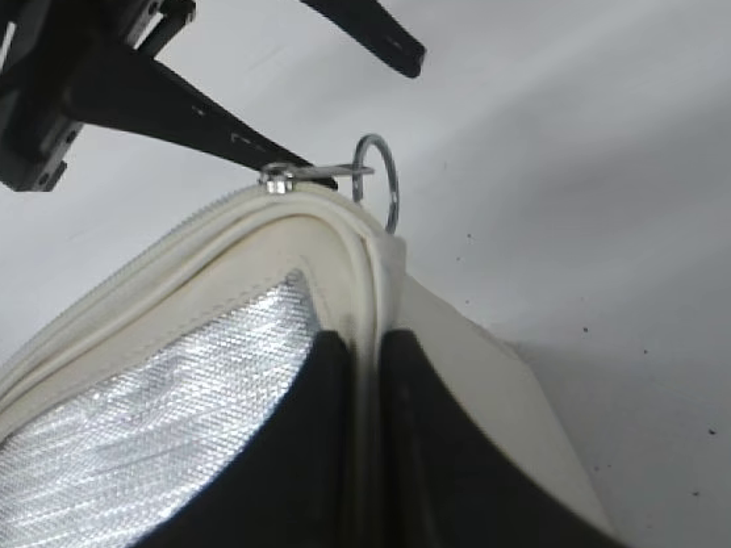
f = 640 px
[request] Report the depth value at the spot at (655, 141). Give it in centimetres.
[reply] 24.8 centimetres
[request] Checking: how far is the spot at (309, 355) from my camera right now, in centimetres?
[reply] 10.7 centimetres
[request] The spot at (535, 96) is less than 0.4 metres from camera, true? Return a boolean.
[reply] True
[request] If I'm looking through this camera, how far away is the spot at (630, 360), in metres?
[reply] 0.226 metres
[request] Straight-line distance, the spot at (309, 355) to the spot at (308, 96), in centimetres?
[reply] 26.2 centimetres
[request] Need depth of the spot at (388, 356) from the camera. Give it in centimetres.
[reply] 10.6 centimetres
